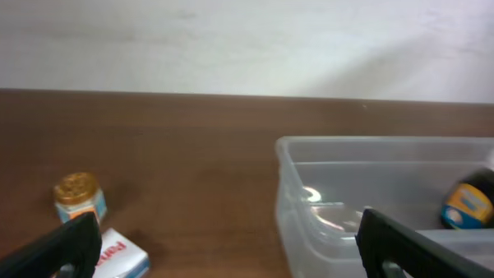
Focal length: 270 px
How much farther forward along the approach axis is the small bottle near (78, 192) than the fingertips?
About 13.8 centimetres
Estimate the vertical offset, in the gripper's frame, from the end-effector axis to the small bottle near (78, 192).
Down 9.9 centimetres
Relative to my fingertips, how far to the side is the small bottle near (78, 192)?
Left 15.2 centimetres
